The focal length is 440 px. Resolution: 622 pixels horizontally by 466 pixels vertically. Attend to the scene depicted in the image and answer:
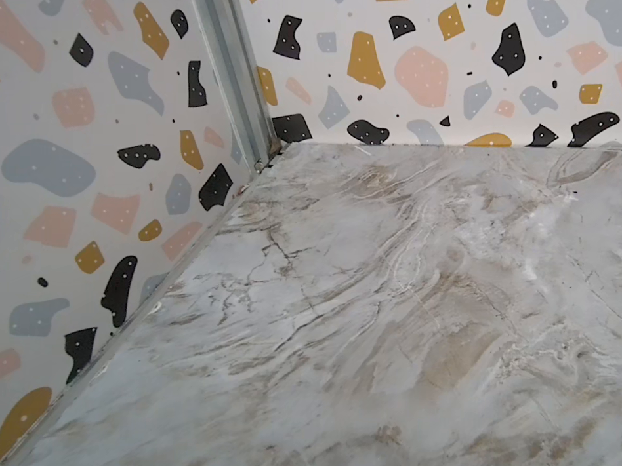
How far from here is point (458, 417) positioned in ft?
0.696

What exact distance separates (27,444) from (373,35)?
0.424m

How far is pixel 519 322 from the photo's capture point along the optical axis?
24.8 centimetres

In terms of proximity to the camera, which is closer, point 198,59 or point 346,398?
point 346,398

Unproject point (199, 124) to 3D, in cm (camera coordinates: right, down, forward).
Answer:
(-10.3, -10.0, 49.3)

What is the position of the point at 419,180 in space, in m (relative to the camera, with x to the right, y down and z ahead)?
(0.104, -0.046, 0.408)

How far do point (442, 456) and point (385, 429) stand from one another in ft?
0.106

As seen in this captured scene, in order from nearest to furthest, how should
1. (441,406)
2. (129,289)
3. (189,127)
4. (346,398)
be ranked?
(441,406)
(346,398)
(129,289)
(189,127)

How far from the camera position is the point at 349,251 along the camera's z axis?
34.4 cm

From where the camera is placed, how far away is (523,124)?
1.460 ft

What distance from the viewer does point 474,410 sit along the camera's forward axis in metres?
0.212

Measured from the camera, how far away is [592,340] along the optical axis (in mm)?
223

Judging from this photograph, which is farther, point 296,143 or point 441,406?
point 296,143

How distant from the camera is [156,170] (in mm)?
445

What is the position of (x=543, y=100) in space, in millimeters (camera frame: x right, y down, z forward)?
(242, -130, 425)

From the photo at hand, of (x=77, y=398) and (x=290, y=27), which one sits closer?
(x=77, y=398)

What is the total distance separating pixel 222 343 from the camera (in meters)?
0.299

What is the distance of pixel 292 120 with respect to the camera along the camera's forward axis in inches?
21.72

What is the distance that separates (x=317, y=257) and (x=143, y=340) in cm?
12.5

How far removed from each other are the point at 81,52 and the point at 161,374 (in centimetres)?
23.2

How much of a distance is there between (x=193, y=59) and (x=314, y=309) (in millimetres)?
293

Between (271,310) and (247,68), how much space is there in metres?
0.298

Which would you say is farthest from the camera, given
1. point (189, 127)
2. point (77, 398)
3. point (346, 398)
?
point (189, 127)
